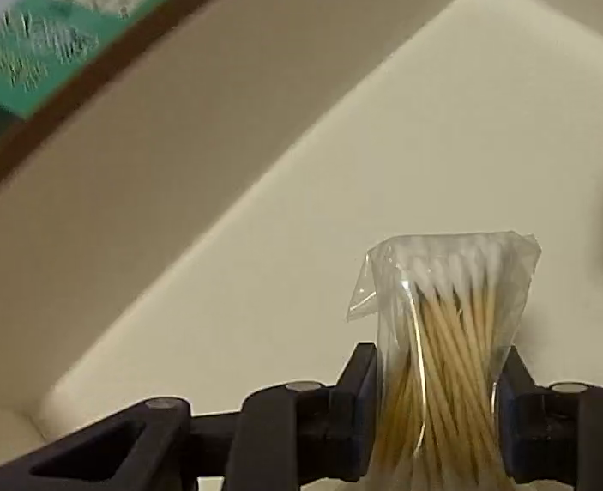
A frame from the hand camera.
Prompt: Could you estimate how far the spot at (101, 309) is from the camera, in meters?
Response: About 0.261 m

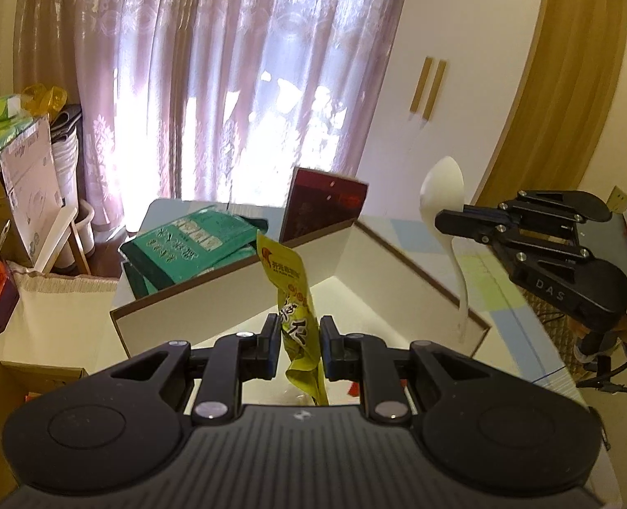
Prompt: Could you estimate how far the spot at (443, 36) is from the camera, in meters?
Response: About 0.771 m

